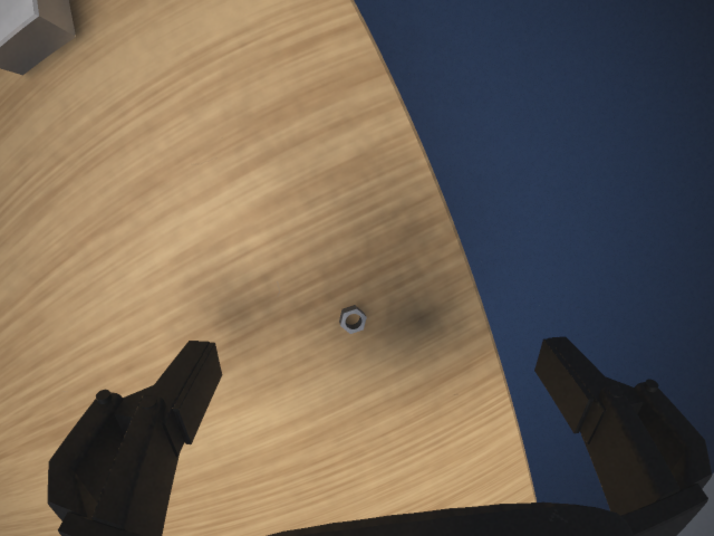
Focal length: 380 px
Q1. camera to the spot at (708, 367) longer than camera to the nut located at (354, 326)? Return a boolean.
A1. True

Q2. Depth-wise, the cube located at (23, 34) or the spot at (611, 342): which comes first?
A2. Closer: the cube located at (23, 34)

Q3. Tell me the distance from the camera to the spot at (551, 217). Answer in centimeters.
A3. About 113.4 centimeters.

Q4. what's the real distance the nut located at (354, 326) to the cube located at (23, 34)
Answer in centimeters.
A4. approx 17.8 centimeters

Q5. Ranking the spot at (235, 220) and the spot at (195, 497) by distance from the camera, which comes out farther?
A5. That's the spot at (195, 497).

